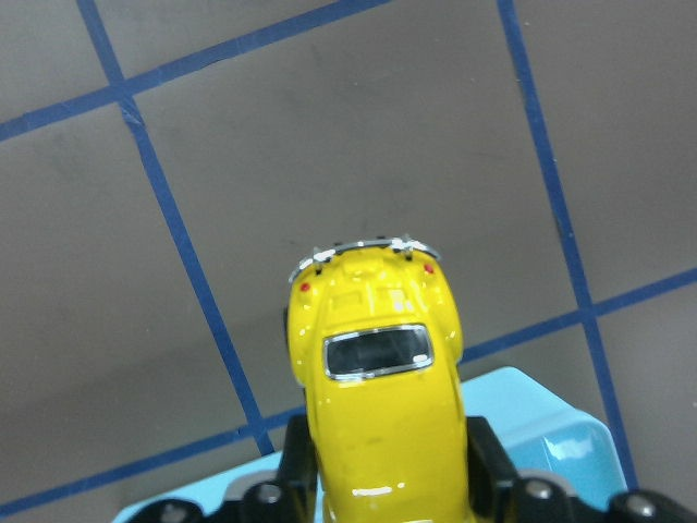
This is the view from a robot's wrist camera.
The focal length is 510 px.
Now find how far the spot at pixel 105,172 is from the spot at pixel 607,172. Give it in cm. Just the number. 32.0
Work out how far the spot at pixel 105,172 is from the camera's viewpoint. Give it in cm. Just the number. 32.0
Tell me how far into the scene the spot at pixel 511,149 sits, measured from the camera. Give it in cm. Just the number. 32.2
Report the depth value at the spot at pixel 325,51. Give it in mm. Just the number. 310
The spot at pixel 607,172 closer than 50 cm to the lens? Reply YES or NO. YES.
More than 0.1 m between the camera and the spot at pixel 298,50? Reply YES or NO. YES.
